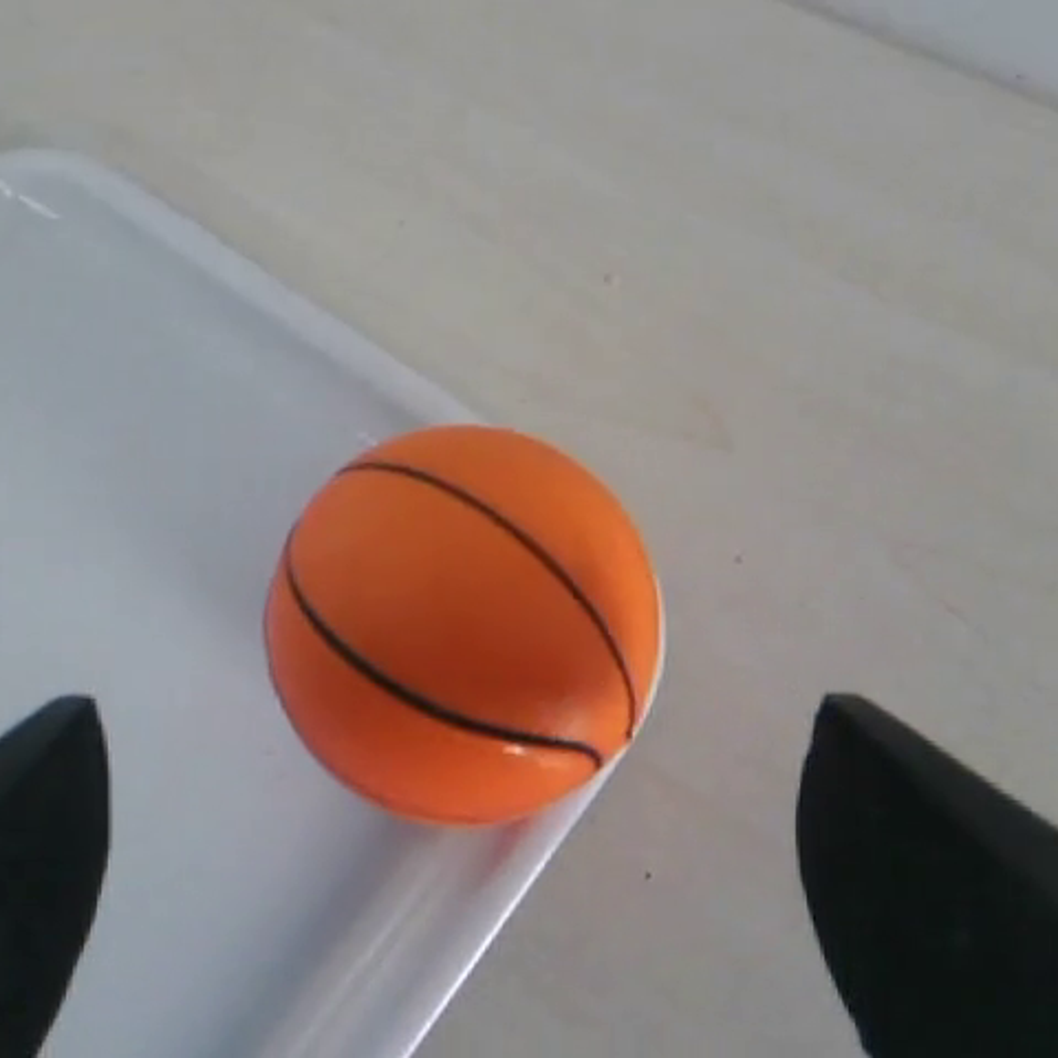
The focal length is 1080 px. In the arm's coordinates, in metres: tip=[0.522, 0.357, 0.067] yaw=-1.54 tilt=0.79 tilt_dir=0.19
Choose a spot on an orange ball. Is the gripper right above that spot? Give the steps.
Orange ball: at (463, 624)
Where the gripper would land: (490, 810)
Gap right in the picture ≈ -0.002 m
Gap up in the picture ≈ 0.021 m
Picture right, in the arm's axes = (cos(yaw), sin(yaw)) = (cos(-1.54), sin(-1.54)) = (0.031, -1.000)
Picture up, in the arm's axes = (-sin(yaw), cos(yaw)) = (1.000, 0.031)
Move = gap right × picture right + gap up × picture up = -0.002 × (0.031, -1.000) + 0.021 × (1.000, 0.031) = (0.021, 0.003) m
New position = tip + move = (0.522, 0.357) + (0.021, 0.003) = (0.543, 0.360) m
Distance to move = √(0.021² + 0.003²) = 0.021 m
Lined up (within 0.02 m)? 0.021 ≥ 0.02, so no
